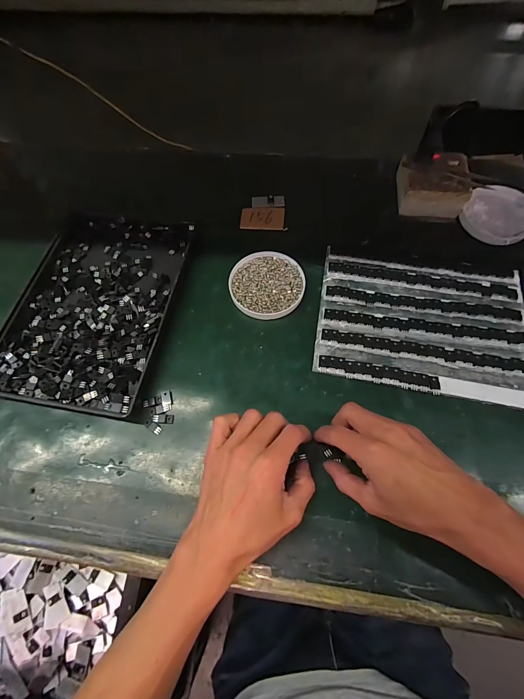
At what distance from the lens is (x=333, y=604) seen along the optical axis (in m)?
0.28

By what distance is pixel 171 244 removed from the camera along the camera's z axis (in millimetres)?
450

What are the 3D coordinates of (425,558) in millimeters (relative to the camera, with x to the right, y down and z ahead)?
(152, 194, 288)

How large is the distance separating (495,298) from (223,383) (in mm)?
351

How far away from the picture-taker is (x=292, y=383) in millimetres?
363

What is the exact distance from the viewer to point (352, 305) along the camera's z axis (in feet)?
1.30

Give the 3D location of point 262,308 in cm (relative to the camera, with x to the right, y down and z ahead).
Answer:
(0.1, -5.2, 39.8)

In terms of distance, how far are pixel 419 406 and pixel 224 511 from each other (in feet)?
0.77

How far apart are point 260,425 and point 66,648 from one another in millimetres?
470

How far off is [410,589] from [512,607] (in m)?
0.08

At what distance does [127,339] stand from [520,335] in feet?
1.54

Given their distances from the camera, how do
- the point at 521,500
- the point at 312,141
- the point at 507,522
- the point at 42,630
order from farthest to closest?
the point at 312,141 → the point at 42,630 → the point at 521,500 → the point at 507,522

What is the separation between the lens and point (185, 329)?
39.8cm

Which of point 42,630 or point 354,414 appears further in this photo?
point 42,630

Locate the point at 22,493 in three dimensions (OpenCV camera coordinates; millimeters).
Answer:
(-249, 149, 323)

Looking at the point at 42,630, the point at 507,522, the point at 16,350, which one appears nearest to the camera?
the point at 507,522

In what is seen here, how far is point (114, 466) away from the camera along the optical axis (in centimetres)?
33.4

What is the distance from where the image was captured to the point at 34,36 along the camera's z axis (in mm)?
1589

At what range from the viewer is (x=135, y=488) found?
32.4 cm

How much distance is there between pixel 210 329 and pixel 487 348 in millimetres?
331

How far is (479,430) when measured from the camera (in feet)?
1.10

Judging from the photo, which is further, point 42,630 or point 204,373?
point 42,630

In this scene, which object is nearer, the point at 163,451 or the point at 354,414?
the point at 354,414
